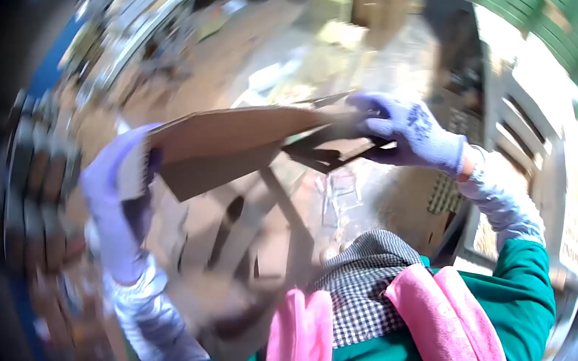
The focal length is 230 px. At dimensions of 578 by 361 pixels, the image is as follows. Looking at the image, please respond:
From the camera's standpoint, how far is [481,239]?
49.7 cm

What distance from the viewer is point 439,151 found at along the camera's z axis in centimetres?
24.3

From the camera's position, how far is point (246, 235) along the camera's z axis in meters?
1.30

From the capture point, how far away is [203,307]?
1.18 m

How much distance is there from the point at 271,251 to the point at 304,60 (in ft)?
4.13

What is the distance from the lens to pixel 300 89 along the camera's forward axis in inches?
55.07

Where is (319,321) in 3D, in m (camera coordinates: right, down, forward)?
(0.037, 0.180, 0.249)

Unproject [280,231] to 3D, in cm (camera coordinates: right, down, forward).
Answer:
(-5.7, 32.6, 142.2)

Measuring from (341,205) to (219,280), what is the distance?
886mm

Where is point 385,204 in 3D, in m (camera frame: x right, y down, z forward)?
(0.636, 0.159, 1.400)

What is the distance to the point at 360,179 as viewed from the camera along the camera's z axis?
144.9 cm

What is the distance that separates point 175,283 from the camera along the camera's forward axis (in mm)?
1236

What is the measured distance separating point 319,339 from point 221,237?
1.12 metres

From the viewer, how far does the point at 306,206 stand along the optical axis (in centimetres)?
146.9

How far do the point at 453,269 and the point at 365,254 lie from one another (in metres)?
0.46

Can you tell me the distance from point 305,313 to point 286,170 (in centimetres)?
75.7

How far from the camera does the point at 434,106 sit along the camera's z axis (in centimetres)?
141.1
